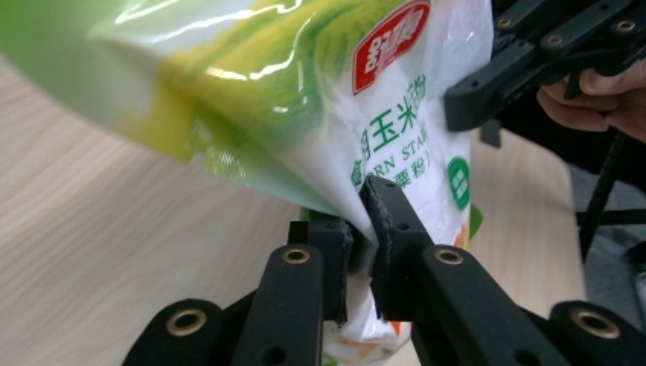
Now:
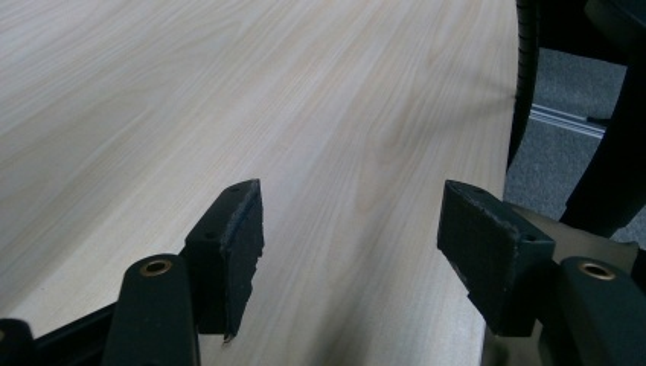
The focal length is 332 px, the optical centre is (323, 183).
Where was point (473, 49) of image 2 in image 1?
[534, 275]
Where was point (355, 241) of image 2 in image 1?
out of view
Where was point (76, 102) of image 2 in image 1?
out of view
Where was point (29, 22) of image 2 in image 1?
out of view
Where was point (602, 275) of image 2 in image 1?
on the gripper
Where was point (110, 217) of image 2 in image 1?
out of view
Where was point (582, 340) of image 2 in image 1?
on the gripper
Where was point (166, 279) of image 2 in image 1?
on the gripper
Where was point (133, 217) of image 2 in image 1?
out of view
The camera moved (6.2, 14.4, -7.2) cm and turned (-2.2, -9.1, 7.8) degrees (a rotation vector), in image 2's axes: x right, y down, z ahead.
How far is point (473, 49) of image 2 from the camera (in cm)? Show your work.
Same point in image 1: (534, 275)
Lens distortion: small
With the camera's turn undone = (534, 275) rotated by (2.2, 9.1, -7.8) degrees = (626, 236)
Shift in y = 236 - 49 = 187 px
Pixels from centre = 236 - 183 = 53 px
Depth = (focal length × move down - pixels from centre × move ahead) / shift = (332 × 14.4 - 53 × (-7.2)) / 187 = (4780.8 - (-381.6)) / 187 = 5162.4 / 187 = 27.6 cm
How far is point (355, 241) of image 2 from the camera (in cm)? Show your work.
Same point in image 1: out of view, so can't triangulate
Estimated depth ≈ 16.6 cm
